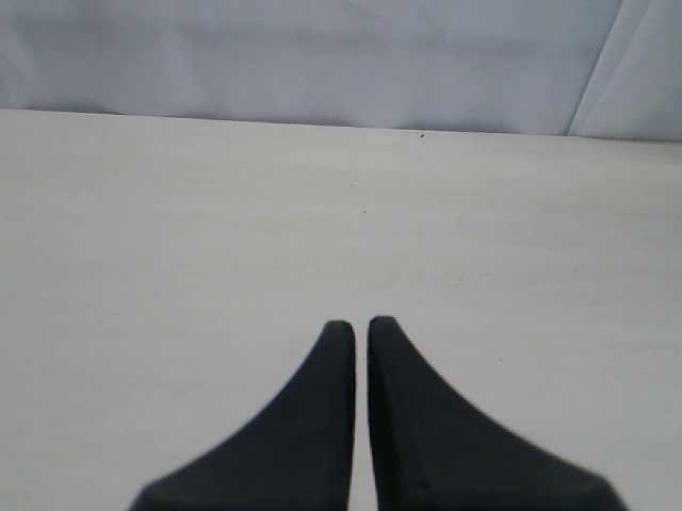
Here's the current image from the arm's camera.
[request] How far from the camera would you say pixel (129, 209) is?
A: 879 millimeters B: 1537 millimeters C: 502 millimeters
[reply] C: 502 millimeters
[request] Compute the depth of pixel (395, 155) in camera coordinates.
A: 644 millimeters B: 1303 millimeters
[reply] A: 644 millimeters
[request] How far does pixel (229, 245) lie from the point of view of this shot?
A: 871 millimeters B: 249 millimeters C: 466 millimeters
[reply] C: 466 millimeters
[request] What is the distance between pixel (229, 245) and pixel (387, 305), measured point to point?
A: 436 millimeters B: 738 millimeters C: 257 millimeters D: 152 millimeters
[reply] D: 152 millimeters
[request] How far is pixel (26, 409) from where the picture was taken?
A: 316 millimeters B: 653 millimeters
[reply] A: 316 millimeters
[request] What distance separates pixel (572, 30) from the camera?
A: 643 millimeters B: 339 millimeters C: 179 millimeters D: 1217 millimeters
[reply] A: 643 millimeters
